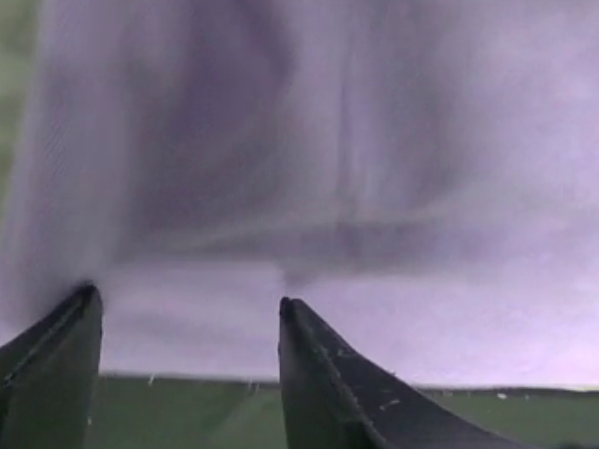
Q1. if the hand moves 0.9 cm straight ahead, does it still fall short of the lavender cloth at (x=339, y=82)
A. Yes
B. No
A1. A.

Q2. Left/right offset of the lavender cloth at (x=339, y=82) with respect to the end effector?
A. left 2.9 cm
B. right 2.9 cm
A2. B.

